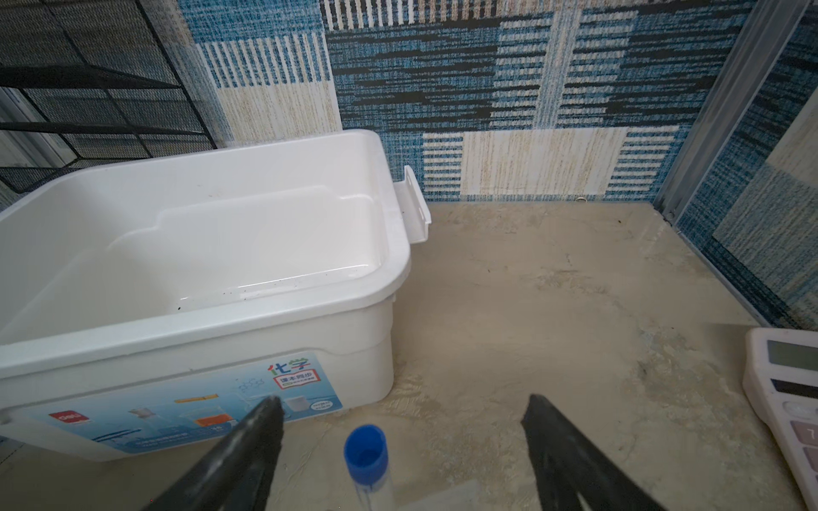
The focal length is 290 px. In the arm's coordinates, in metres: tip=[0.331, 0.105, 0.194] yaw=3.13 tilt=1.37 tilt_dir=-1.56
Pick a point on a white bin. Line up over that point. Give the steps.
White bin: pixel (203, 279)
Going straight down, the gripper lands: below the image
Error right in the image ≈ -0.274 m
Error up in the image ≈ 0.235 m
Image right, in the arm's axes = (cos(yaw), sin(yaw)) = (cos(3.13), sin(3.13)) = (-1.000, 0.012)
Image up, in the arm's axes = (-sin(yaw), cos(yaw)) = (-0.012, -1.000)
Move = error right × image right + error up × image up = -0.274 × (-1.000, 0.012) + 0.235 × (-0.012, -1.000) = (0.271, -0.238) m
Goal = tip + move = (0.331, 0.105) + (0.271, -0.238) = (0.602, -0.133) m
Distance to move = √(0.271² + (-0.238)²) = 0.361 m
Already lined up (within 0.02 m)? 0.361 ≥ 0.02, so no
